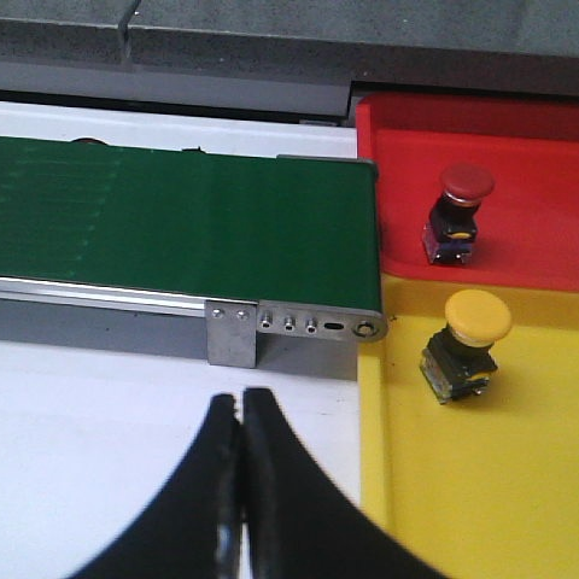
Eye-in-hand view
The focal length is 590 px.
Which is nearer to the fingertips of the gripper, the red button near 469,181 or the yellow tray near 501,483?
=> yellow tray
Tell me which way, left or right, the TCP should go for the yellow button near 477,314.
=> right
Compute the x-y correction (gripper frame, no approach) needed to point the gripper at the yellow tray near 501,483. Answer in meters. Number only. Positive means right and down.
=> [0.154, 0.171]
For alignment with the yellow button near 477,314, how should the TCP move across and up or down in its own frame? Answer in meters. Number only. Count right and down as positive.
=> [0.136, 0.073]
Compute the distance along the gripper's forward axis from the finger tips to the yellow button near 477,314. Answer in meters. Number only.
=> 0.223
